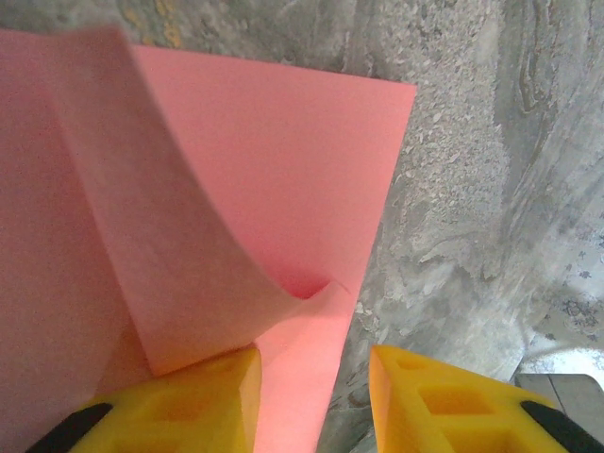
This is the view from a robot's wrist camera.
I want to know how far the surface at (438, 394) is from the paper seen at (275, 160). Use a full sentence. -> The estimated distance from the paper seen at (275, 160) to the surface at (438, 394) is 5.4 cm.
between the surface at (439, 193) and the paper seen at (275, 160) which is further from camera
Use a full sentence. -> Of the surface at (439, 193) and the paper seen at (275, 160), the one with the larger depth is the surface at (439, 193).
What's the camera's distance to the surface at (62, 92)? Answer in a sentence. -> The camera's distance to the surface at (62, 92) comes out to 4.4 cm.
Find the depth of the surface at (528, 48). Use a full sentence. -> The distance from the camera to the surface at (528, 48) is 12.6 cm.
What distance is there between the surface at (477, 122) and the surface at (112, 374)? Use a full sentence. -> The direct distance between the surface at (477, 122) and the surface at (112, 374) works out to 12.4 cm.
